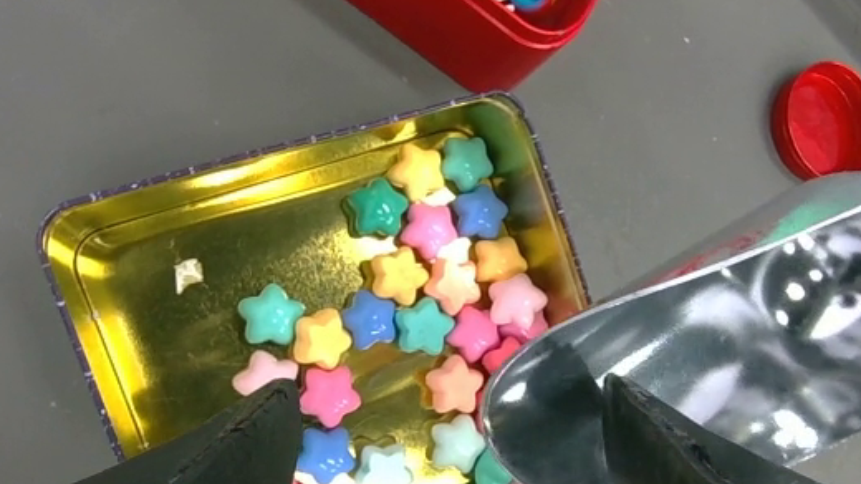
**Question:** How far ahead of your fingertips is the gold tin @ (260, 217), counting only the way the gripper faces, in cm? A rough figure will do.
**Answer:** Around 11 centimeters forward.

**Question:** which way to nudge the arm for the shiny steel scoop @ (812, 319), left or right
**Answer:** That's right.

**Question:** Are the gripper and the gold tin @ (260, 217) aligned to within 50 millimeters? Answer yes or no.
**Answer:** No.

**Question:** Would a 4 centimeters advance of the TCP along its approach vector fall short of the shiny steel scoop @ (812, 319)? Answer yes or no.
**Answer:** No.

